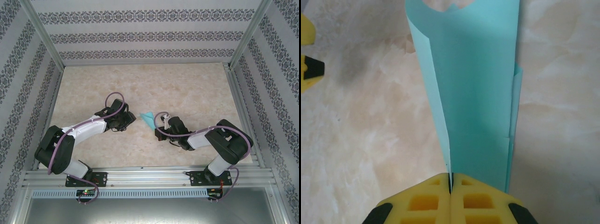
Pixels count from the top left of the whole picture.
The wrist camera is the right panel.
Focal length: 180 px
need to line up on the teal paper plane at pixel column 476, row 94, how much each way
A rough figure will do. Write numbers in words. Right by two centimetres; up by three centimetres.
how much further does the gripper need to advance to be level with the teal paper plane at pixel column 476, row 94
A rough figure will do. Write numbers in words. Four centimetres.
